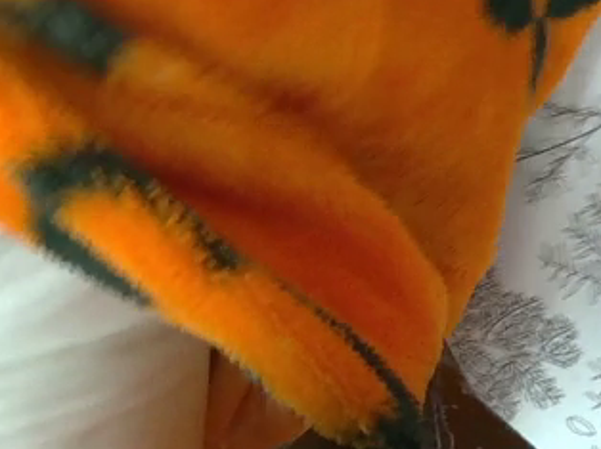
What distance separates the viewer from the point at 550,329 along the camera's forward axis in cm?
23.4

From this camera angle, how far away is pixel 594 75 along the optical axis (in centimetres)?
22.4

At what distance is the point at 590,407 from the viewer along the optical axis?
0.227 m

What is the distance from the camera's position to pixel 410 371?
0.393ft

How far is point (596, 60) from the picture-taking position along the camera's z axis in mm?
223

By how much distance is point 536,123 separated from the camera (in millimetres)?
234

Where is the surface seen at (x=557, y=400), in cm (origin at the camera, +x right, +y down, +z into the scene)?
(8.3, 5.7, 23.3)

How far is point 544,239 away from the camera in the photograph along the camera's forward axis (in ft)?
0.766

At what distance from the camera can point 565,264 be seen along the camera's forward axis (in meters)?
0.230

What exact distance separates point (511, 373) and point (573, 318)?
28mm

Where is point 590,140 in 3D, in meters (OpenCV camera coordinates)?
(0.089, -0.026, 0.225)

